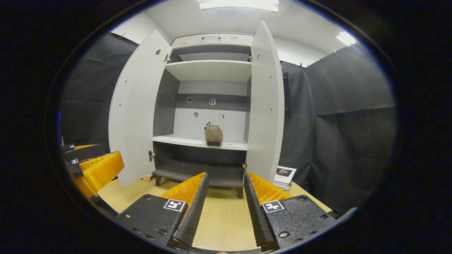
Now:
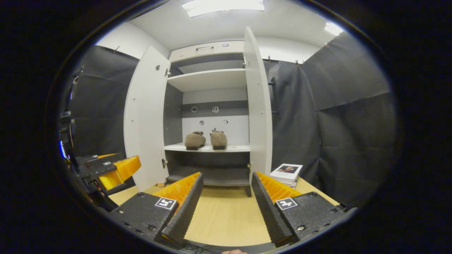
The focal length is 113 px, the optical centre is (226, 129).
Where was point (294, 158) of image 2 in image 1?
[286, 161]
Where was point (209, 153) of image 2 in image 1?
[202, 149]
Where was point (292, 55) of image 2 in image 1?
[296, 58]
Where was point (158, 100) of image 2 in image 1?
[153, 86]
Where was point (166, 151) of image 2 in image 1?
[154, 143]
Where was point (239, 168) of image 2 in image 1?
[232, 167]
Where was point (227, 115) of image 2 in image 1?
[224, 109]
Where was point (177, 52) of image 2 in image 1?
[181, 39]
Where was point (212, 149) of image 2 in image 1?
[205, 145]
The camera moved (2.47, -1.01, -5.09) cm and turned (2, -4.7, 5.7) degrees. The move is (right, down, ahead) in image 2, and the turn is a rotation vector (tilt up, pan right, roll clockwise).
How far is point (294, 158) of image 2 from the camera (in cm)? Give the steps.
Match in image 1: (286, 161)
Lens distortion: too large to triangulate
Depth by eye ~ 98.7 cm
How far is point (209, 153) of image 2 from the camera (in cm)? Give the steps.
Match in image 1: (202, 149)
Lens distortion: small
With the camera's turn undone = (202, 149) rotated by (-2, 4.7, -5.7) degrees = (214, 155)
Parallax in x = 214 - 209 = 5 px, too small to triangulate
Depth by eye ~ 75.0 cm
